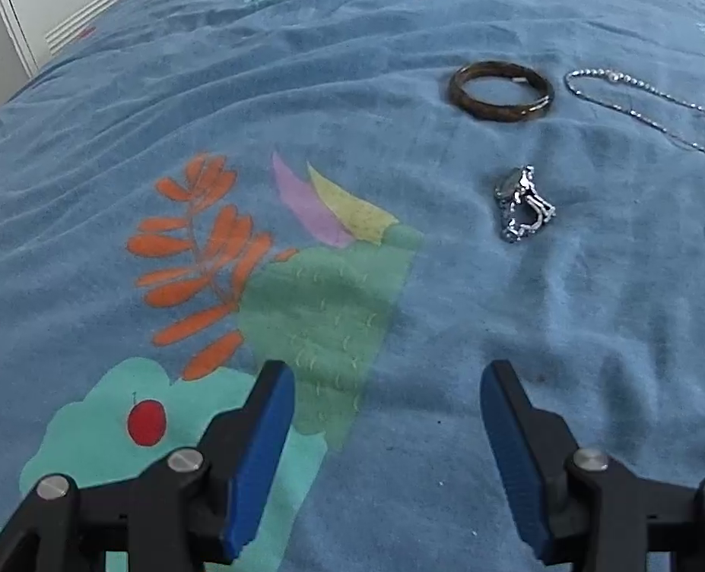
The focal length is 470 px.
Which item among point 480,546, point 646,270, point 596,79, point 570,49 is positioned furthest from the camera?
point 570,49

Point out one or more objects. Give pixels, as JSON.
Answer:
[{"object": "dark brown bangle", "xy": [500, 91]}, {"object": "silver chain necklace", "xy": [662, 115]}, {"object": "silver bracelet", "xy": [522, 205]}]

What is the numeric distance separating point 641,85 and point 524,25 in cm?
12.1

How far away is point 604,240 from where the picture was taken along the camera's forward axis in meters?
0.225

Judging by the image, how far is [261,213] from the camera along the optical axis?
26.0 cm

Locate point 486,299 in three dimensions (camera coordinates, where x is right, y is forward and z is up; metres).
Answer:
(0.063, 0.215, -0.007)

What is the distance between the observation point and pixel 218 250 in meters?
0.250

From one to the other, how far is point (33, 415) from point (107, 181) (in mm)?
171

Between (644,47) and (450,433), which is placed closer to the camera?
(450,433)

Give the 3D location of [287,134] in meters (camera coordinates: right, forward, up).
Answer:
(-0.043, 0.291, 0.098)

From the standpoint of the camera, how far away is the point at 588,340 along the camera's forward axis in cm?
19.7

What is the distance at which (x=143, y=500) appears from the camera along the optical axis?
0.225 ft

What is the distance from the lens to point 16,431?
202mm

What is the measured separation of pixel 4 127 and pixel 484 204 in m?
0.519

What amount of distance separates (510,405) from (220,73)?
1.161ft

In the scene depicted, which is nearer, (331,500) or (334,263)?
(331,500)

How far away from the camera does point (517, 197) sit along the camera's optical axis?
0.243 m

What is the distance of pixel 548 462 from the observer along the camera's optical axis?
0.077 meters
